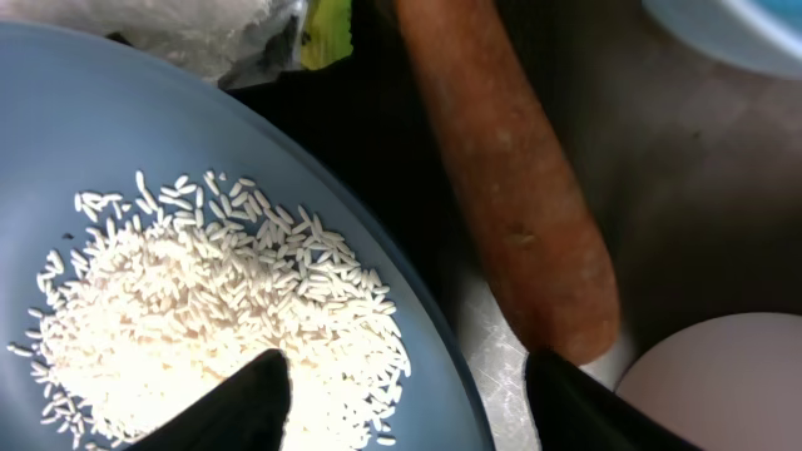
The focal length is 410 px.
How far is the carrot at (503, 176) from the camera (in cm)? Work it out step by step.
True size ≈ 2.4 cm
Endpoints: (457, 195), (561, 153)
Size in pixels = √((561 − 457)² + (195 − 153)²) = 112 px
Distance from the camera = focal length × true size ÷ size in pixels = 410 × 2.4 ÷ 112 = 8.8 cm
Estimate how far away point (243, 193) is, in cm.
11.7
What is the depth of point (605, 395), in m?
0.069
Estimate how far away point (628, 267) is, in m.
0.111
